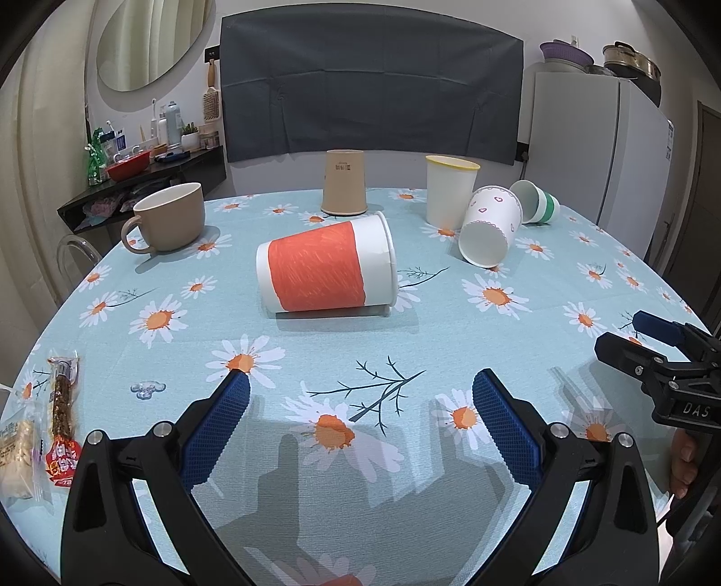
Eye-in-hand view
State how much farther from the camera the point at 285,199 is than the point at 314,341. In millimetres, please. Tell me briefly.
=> by 255 mm
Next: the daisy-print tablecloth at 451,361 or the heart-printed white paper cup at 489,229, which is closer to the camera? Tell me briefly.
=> Looks like the daisy-print tablecloth.
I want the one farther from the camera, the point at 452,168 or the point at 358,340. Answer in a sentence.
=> The point at 452,168 is further.
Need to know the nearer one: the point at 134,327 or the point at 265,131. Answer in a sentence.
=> The point at 134,327 is nearer the lens.
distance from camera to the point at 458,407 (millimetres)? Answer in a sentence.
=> Its depth is about 146 mm.
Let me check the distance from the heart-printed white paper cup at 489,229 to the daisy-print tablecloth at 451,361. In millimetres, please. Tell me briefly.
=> Approximately 145 mm.
